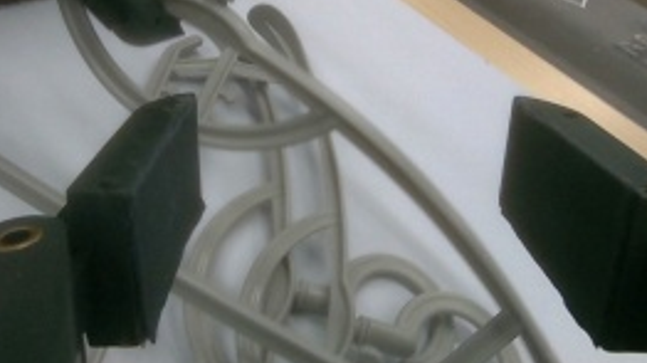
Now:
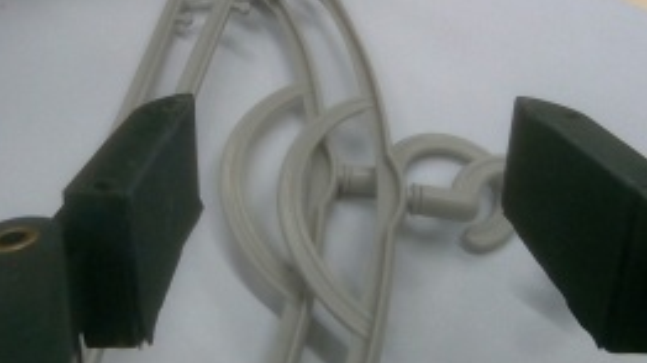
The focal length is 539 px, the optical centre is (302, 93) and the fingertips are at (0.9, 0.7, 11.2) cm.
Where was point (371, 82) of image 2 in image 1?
[338, 195]
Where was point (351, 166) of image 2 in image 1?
[308, 283]
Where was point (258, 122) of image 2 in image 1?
[228, 222]
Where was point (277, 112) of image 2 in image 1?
[247, 212]
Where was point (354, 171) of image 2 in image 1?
[310, 289]
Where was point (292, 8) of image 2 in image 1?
[276, 100]
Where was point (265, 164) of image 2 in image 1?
[232, 261]
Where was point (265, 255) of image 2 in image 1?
out of view
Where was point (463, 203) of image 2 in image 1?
[404, 339]
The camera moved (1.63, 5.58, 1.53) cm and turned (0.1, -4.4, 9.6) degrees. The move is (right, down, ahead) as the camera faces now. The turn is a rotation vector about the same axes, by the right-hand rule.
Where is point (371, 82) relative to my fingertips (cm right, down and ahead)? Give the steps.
In image 1: (338, 195)
Lens distortion: small
Without the rotation = (338, 195) rotated by (-0.1, 4.4, -9.6) degrees = (397, 186)
Disparity in y = 186 - 82 = 104 px
Pixels from centre = 186 - 93 = 93 px
Depth = (focal length · move down - pixels from centre · move ahead) / disparity = (539 · 5.58 - 93 · 1.53) / 104 = (3007.62 - 142.29) / 104 = 2865.33 / 104 = 27.6 cm
Right of the camera = (x - centre x) · depth / focal length = (371 - 302) · 27.6 / 539 = 3.5 cm
Down from the camera = (y - centre y) · depth / focal length = (82 - 93) · 27.6 / 539 = -0.6 cm
From the fingertips = (right, down, depth) - fingertips = (3.5, -0.6, 27.6) - (0.9, 0.7, 11.2) = (2.6, -1.3, 16.4) cm
If I closed now, would that point be between the fingertips? no
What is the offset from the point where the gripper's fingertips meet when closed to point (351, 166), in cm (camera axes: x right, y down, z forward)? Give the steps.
In image 1: (308, 283)
Lens distortion: small
Without the rotation = (308, 283) rotated by (-0.1, 4.4, -9.6) degrees = (381, 278)
Disparity in y = 278 - 166 = 112 px
Pixels from centre = 278 - 93 = 185 px
Depth = (focal length · move down - pixels from centre · move ahead) / disparity = (539 · 5.58 - 185 · 1.53) / 112 = (3007.62 - 283.05) / 112 = 2724.57 / 112 = 24.3 cm
Right of the camera = (x - centre x) · depth / focal length = (351 - 302) · 24.3 / 539 = 2.2 cm
Down from the camera = (y - centre y) · depth / focal length = (166 - 93) · 24.3 / 539 = 3.3 cm
From the fingertips = (right, down, depth) - fingertips = (2.2, 3.3, 24.3) - (0.9, 0.7, 11.2) = (1.3, 2.6, 13.1) cm
If I closed now, would that point be between the fingertips? no
